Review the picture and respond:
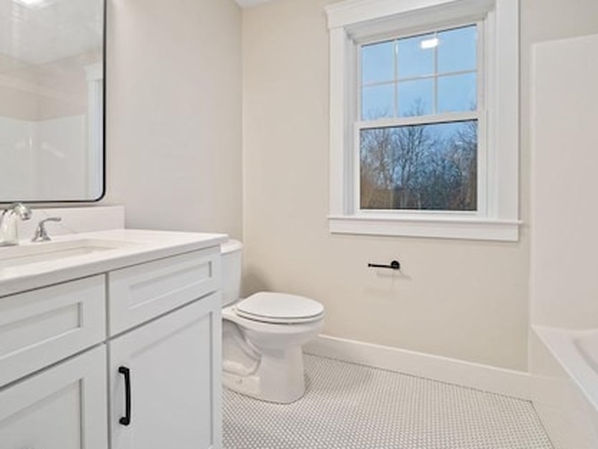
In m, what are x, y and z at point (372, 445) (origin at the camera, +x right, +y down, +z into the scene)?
(0.29, 0.88, 1.48)

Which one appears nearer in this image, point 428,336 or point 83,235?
point 83,235

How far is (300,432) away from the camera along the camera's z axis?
1540mm

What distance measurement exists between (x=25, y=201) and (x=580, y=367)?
2047mm

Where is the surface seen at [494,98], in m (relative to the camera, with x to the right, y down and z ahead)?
(1.02, -0.67, 1.76)

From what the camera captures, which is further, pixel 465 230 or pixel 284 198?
pixel 284 198

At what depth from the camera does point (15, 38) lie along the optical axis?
1.03 m

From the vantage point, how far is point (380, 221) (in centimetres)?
200

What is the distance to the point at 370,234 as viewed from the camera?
2.05 m

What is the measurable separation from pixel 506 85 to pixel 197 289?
175cm

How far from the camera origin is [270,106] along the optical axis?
2206mm

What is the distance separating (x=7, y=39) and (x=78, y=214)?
2.02 ft

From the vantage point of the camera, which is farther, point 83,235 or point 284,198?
point 284,198

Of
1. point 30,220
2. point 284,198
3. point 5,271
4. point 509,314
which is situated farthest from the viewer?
point 284,198

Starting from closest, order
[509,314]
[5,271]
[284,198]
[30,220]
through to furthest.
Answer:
[5,271]
[30,220]
[509,314]
[284,198]

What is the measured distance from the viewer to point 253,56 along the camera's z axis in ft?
7.25

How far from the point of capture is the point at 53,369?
67cm

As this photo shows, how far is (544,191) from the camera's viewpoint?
1.65 m

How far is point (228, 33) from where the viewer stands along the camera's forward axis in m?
2.08

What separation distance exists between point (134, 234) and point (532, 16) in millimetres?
2098

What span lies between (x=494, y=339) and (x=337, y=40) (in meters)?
1.87

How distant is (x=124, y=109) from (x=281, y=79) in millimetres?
1092

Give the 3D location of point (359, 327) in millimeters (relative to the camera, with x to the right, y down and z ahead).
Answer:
(353, 602, 2126)
